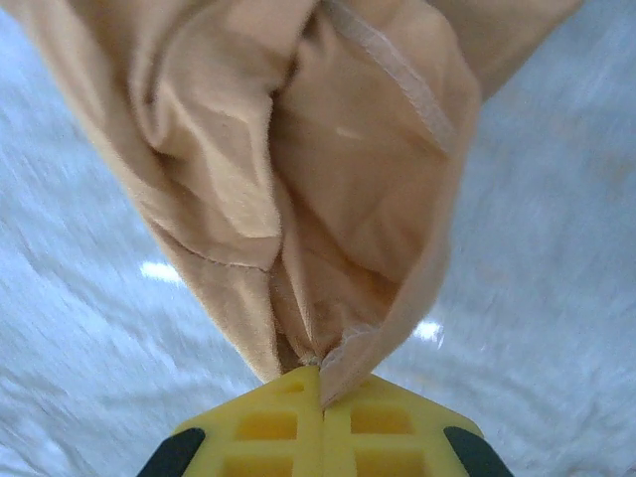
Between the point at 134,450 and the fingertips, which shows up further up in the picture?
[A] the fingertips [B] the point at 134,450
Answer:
[A]
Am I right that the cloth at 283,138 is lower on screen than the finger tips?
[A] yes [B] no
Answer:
[B]
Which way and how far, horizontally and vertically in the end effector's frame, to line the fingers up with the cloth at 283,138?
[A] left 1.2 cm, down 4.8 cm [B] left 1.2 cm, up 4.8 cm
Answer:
[B]
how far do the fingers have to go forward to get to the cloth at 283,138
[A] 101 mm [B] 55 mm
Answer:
[B]
